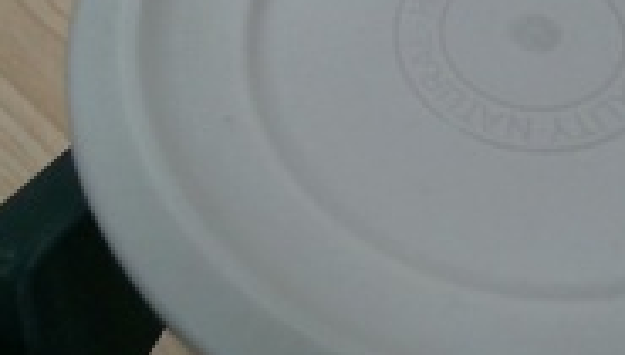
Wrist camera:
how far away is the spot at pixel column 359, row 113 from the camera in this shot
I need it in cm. 7 cm
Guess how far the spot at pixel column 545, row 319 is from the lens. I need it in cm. 6 cm
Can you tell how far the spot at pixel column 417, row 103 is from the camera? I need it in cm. 7 cm
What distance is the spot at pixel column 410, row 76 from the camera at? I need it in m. 0.08 m
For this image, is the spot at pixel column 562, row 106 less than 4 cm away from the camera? nope
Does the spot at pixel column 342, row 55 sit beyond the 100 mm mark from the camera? nope
